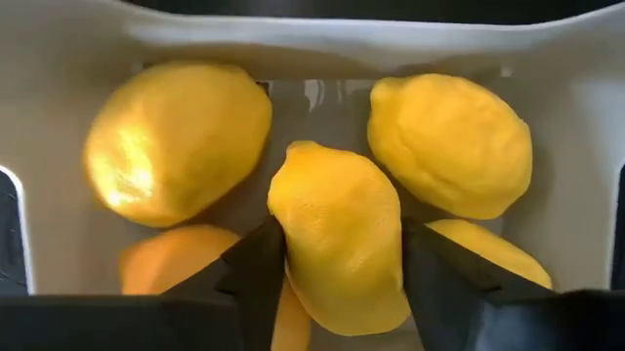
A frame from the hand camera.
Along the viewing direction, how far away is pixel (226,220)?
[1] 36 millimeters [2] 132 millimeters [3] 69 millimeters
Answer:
[2] 132 millimeters
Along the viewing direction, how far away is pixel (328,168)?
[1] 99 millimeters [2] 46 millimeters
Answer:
[1] 99 millimeters
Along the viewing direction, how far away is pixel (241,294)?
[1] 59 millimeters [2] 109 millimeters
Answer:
[1] 59 millimeters
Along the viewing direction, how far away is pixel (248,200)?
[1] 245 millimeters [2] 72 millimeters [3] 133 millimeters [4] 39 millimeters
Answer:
[3] 133 millimeters
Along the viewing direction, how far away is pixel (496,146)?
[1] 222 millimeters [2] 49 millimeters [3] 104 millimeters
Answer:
[3] 104 millimeters
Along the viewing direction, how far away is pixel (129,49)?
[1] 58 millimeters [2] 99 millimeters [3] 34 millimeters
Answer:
[2] 99 millimeters
